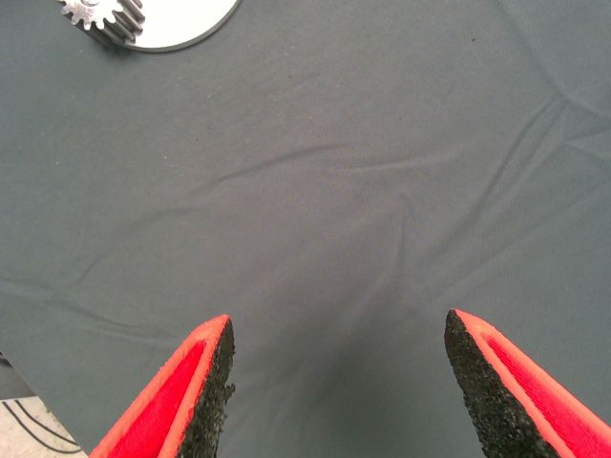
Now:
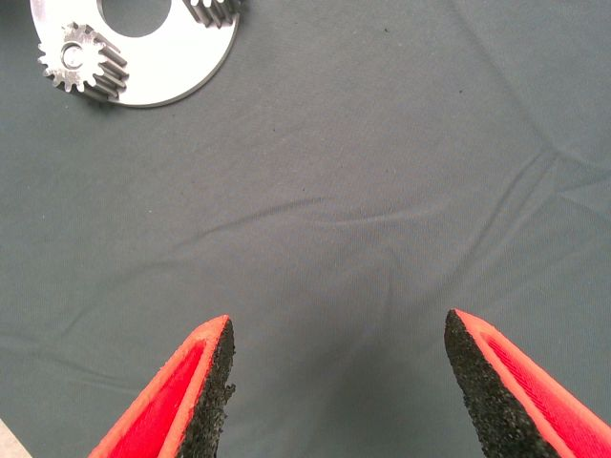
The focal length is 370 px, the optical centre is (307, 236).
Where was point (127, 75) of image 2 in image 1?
[143, 18]
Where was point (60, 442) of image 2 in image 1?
[75, 390]
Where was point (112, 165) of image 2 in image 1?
[127, 111]
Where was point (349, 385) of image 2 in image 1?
[362, 332]
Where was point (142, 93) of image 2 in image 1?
[159, 36]
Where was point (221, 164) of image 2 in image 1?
[237, 110]
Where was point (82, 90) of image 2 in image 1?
[101, 27]
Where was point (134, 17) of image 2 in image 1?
out of view
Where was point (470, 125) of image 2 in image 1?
[482, 73]
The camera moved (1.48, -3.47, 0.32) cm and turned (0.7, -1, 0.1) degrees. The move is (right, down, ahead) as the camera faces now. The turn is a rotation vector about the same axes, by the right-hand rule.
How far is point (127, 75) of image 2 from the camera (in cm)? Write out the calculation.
In image 1: (143, 18)
Lens distortion: small
Corrected for the turn = (143, 18) rotated by (-0.7, 1, -0.1) degrees = (151, 26)
Parallax in y = 26 − 75 = -49 px
Pixels from centre = 26 − 236 = -210 px
Depth = (focal length × move down − pixels from centre × move ahead) / parallax = (370 × (-3.47) − (-210) × 0.32) / (-49) = (-1283.9 − (-67.2)) / (-49) = -1216.7 / (-49) = 24.8 cm
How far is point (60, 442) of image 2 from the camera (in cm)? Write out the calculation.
In image 1: (75, 390)
Lens distortion: small
Corrected for the turn = (75, 390) rotated by (-0.7, 1, -0.1) degrees = (83, 394)
Parallax in y = 394 − 442 = -48 px
Pixels from centre = 394 − 236 = 158 px
Depth = (focal length × move down − pixels from centre × move ahead) / parallax = (370 × (-3.47) − 158 × 0.32) / (-48) = (-1283.9 − 50.56) / (-48) = -1334.46 / (-48) = 27.8 cm
